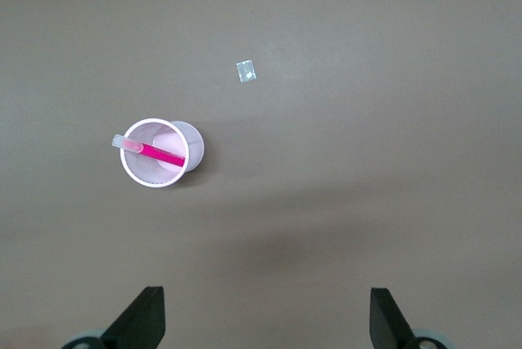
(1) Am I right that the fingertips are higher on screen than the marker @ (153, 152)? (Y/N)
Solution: N
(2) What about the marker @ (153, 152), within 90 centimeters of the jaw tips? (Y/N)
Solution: Y
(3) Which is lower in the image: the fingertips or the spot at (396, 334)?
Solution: the spot at (396, 334)
